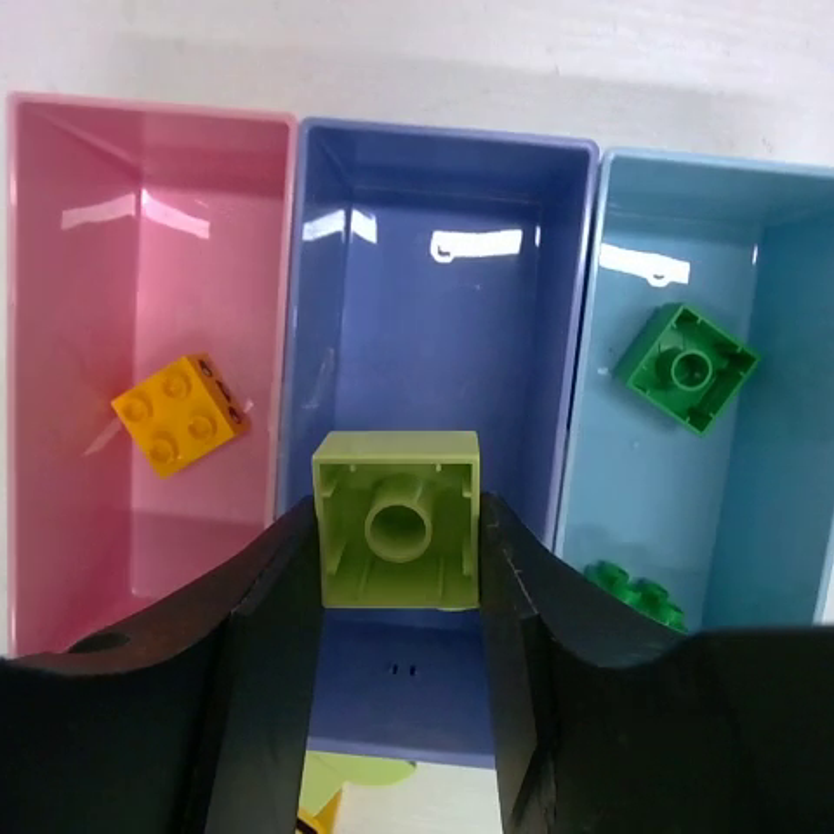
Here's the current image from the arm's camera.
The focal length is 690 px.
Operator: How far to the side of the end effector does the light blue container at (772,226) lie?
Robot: Right by 119 mm.
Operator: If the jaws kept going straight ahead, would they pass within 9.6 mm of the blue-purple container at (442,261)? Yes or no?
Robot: No.
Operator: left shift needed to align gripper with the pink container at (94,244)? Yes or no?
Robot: Yes.
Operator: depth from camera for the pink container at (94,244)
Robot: Approx. 212 mm.
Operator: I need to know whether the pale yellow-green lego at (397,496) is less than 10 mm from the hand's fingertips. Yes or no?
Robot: No.
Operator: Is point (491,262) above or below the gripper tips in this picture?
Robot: Above.
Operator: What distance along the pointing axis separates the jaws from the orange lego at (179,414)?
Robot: Approx. 69 mm.
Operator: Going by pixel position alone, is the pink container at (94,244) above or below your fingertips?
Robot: Above.
